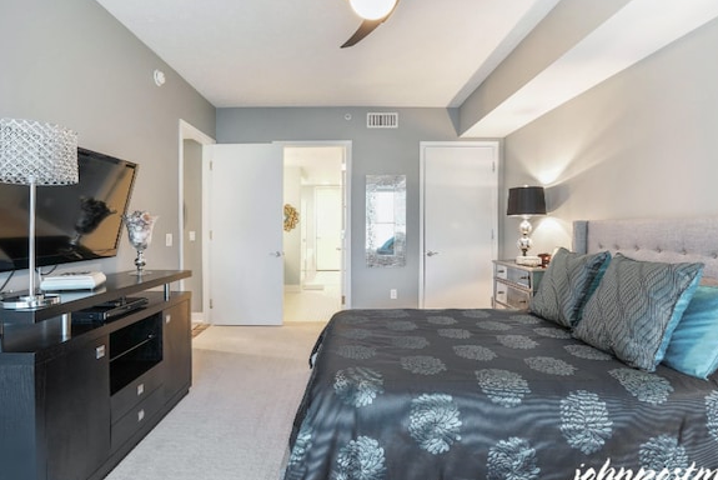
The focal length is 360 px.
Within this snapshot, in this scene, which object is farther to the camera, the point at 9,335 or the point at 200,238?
the point at 200,238

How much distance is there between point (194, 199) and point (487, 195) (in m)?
3.59

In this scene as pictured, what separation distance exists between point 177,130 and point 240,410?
8.56ft

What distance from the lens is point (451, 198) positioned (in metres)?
4.50

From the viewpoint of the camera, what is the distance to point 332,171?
7661 millimetres

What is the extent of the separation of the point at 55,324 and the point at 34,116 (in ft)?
3.56

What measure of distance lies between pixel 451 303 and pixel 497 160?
186 cm

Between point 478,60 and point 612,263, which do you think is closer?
point 612,263

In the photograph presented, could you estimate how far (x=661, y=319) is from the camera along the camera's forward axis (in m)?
1.47

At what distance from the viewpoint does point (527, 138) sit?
385cm

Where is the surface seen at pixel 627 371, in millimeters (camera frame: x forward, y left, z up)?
(1435, -1060, -519)

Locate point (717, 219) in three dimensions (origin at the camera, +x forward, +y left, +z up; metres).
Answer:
(1.72, -1.71, 0.10)

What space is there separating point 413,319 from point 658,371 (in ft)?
3.88

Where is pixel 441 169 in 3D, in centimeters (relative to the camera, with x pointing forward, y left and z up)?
(449, -103, 88)

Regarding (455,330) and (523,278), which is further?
(523,278)

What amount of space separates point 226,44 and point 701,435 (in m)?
3.57

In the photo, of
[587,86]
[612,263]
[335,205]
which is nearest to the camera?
[612,263]

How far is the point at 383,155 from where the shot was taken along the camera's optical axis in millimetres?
4490

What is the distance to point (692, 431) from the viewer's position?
4.17 ft

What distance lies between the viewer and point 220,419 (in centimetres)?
231

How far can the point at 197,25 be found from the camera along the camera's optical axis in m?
2.59

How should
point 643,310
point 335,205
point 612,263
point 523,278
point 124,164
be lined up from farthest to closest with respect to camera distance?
point 335,205 > point 523,278 > point 124,164 > point 612,263 > point 643,310

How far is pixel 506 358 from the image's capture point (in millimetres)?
1592
